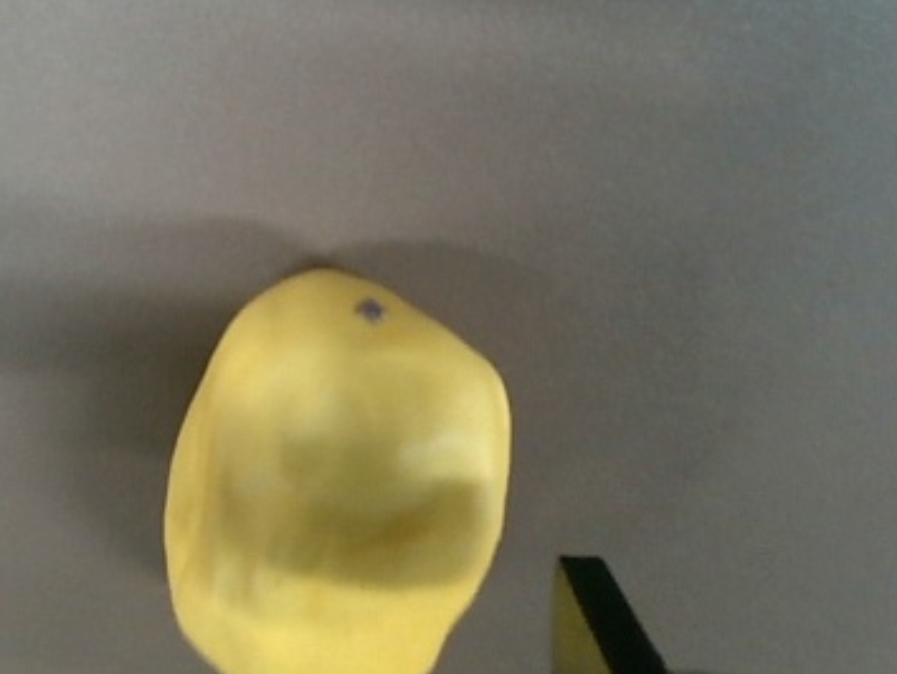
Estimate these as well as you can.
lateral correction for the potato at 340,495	right 1.2 cm
